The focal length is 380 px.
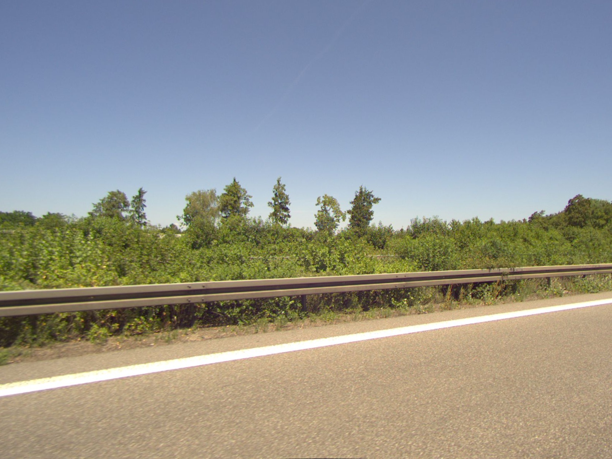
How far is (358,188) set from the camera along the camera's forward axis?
59552mm

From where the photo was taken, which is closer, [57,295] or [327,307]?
[57,295]

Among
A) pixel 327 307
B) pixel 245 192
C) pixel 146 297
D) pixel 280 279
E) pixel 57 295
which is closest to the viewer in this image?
pixel 57 295

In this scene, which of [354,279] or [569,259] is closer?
[354,279]

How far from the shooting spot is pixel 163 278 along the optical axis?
563 cm

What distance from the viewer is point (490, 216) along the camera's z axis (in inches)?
1912

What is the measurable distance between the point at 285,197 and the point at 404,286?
56471mm

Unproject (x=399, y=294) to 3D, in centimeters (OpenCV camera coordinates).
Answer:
(201, 134, 799)

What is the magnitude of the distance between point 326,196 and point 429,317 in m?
56.0

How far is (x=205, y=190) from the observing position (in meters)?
70.3

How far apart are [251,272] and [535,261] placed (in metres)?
8.96

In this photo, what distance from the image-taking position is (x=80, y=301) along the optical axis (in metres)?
5.06

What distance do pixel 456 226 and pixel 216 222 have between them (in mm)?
29490

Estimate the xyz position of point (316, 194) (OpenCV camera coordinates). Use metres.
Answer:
(1.84, -5.65, 62.97)

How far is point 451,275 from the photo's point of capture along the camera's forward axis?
835 cm

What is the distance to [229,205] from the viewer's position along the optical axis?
207 feet

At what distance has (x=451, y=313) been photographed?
22.4 feet

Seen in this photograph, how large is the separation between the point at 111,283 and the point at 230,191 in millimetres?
60845

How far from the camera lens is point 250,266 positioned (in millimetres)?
7129

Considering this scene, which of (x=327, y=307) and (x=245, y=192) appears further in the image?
(x=245, y=192)

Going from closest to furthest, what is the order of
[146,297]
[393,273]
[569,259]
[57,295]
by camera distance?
1. [57,295]
2. [146,297]
3. [393,273]
4. [569,259]

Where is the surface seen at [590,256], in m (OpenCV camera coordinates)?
(9.60, 0.86, 12.23)

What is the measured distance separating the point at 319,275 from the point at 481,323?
9.36ft
